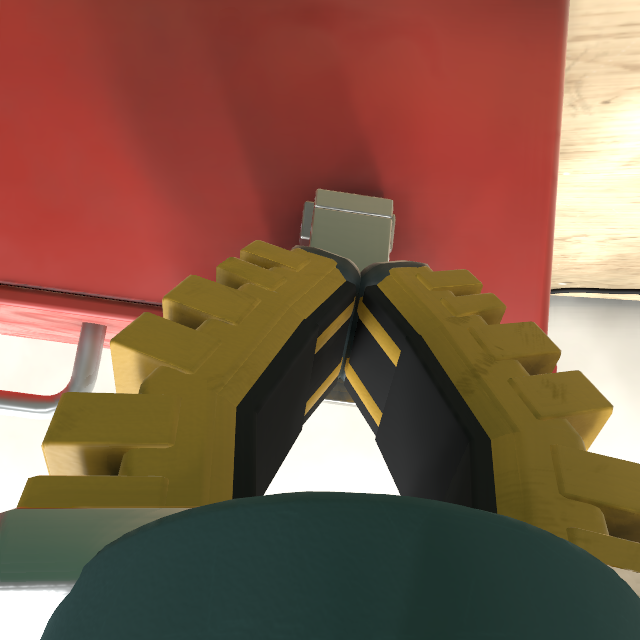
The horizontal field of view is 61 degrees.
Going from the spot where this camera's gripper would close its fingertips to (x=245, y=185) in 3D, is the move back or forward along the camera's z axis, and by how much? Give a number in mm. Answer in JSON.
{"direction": "forward", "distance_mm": 51}

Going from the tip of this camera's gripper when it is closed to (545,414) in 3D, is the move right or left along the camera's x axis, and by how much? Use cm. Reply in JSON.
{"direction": "right", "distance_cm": 2.7}

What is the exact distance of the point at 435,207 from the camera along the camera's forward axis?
172 millimetres

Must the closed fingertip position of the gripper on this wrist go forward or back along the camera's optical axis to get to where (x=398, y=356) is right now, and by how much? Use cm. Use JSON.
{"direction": "back", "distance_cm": 1.7}

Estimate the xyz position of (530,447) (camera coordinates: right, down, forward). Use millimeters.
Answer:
(30, 18, 76)

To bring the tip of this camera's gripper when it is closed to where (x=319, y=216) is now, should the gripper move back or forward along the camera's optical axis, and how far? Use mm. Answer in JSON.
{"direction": "forward", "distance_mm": 28}

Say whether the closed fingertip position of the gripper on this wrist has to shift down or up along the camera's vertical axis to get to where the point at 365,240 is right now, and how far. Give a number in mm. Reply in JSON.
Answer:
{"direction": "up", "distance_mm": 25}

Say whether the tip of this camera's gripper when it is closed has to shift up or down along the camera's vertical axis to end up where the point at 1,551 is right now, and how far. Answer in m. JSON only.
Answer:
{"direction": "down", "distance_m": 0.019}

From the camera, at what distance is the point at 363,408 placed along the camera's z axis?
0.387ft

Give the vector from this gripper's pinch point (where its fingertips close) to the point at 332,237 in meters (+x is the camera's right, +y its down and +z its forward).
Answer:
(-0.003, -0.026, 0.027)

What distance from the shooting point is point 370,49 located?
0.585 ft

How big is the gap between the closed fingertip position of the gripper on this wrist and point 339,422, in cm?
61.1

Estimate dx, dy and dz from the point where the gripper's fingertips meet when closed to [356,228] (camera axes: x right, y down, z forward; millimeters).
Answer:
(3, -29, 28)

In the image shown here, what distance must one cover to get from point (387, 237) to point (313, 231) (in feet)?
0.066

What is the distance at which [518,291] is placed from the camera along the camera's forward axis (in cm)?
17.0

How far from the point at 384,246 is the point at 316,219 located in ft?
0.065

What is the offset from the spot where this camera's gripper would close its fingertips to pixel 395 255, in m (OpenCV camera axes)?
(0.017, -0.024, 0.051)

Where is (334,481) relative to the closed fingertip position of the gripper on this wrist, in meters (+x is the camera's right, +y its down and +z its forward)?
(0.012, 0.207, 0.584)

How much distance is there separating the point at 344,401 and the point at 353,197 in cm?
5.7

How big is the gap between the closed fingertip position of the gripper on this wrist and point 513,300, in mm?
75
